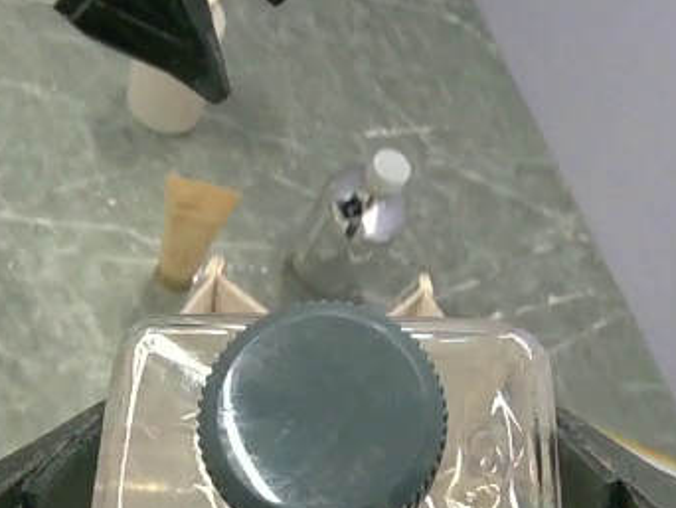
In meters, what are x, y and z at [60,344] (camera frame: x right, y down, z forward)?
(-0.220, 0.073, 0.619)

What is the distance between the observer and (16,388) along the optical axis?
593 millimetres

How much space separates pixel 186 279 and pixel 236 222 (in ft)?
0.29

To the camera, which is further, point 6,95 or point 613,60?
point 613,60

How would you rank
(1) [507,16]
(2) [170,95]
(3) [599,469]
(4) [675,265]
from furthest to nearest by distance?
(1) [507,16] → (4) [675,265] → (2) [170,95] → (3) [599,469]

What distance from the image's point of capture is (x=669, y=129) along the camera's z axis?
2.474ft

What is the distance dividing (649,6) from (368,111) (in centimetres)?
29.3

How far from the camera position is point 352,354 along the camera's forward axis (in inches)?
4.43

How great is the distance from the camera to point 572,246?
84.2cm

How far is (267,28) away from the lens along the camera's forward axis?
2.771 feet

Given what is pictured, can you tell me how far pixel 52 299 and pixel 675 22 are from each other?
0.61 meters

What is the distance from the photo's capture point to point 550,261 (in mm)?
820

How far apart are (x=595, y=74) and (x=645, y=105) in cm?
7.4

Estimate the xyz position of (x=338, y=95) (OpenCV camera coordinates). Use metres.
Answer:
(0.002, -0.164, 0.833)

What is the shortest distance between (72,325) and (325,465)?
56.6 cm

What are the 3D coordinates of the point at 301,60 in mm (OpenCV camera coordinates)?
(-38, -202, 840)

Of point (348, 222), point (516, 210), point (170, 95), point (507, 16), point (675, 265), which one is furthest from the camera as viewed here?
point (507, 16)

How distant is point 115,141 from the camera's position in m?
0.72

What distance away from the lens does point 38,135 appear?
700mm

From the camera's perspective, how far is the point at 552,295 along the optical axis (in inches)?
31.54

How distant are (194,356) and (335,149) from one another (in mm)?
680

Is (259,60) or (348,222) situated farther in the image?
(259,60)

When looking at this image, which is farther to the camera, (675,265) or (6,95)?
(675,265)
